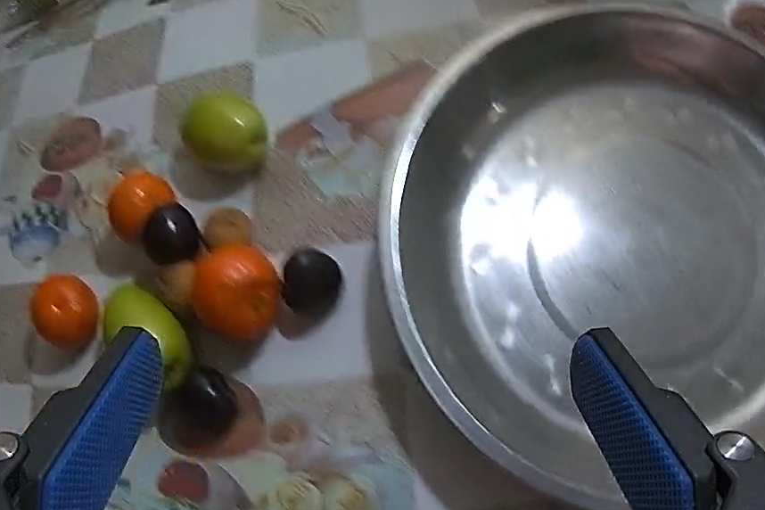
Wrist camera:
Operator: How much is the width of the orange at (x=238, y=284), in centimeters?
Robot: Approximately 3.7cm
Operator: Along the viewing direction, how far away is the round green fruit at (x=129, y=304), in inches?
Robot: Approximately 9.0in
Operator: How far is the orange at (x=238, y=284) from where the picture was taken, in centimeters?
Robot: Approximately 21.9cm
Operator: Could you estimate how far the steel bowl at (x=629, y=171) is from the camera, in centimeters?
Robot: Approximately 24.4cm
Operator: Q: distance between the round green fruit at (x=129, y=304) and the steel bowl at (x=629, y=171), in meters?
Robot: Approximately 0.244m
